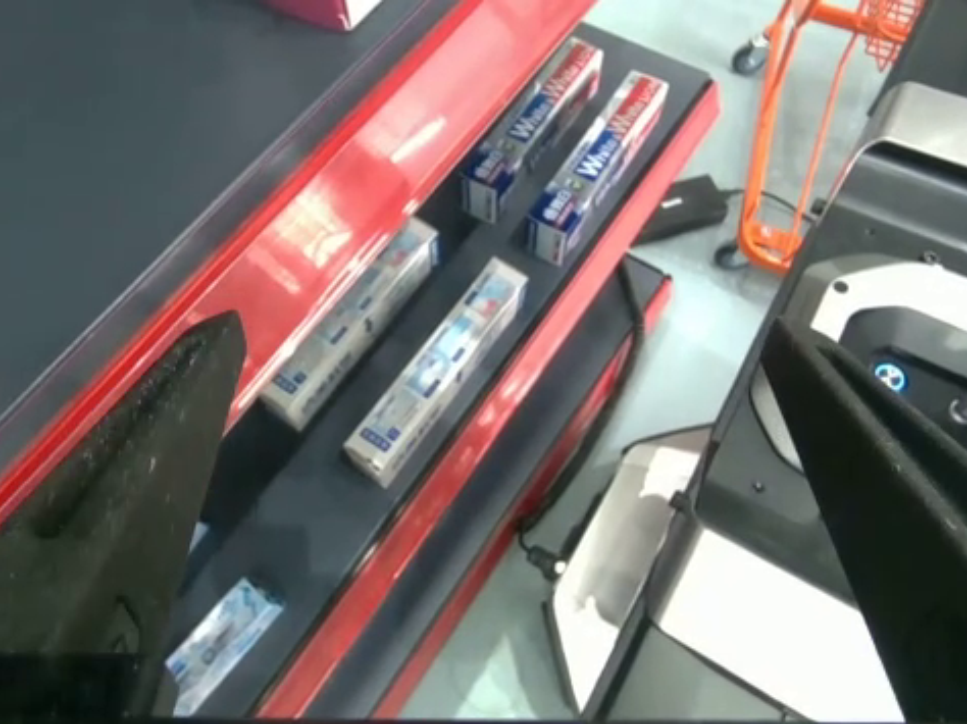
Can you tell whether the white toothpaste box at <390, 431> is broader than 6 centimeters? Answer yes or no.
no
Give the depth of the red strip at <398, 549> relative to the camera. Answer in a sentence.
In camera coordinates, the red strip at <398, 549> has a depth of 60.3 centimeters.
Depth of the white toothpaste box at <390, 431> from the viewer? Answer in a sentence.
The picture puts the white toothpaste box at <390, 431> at a depth of 57.2 centimeters.
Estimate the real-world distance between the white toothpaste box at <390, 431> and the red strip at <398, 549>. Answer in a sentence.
The distance from the white toothpaste box at <390, 431> to the red strip at <398, 549> is 11.4 centimeters.
